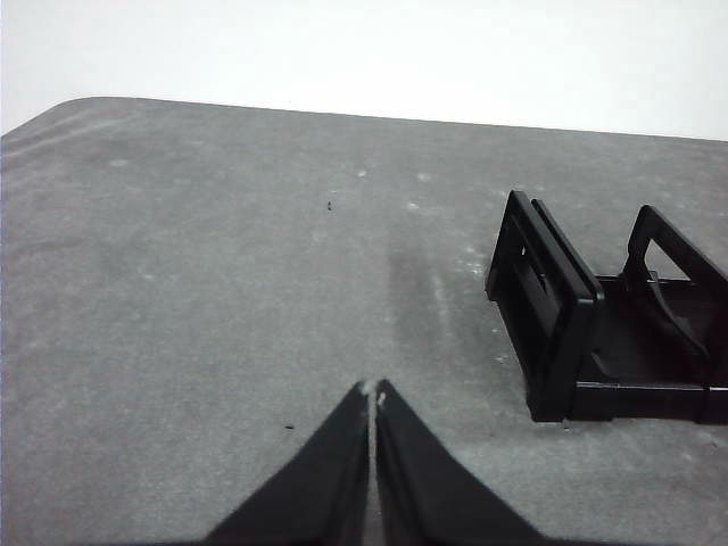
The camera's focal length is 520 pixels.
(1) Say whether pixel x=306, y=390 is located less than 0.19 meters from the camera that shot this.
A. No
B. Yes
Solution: A
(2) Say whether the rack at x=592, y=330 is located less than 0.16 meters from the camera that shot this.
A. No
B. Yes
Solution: A
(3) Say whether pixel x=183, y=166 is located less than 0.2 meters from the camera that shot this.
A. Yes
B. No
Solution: B
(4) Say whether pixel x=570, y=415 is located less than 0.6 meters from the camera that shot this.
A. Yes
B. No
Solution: A
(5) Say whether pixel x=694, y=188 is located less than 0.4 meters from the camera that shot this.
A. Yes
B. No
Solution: B
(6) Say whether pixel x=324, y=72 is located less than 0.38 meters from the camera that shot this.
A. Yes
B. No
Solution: B
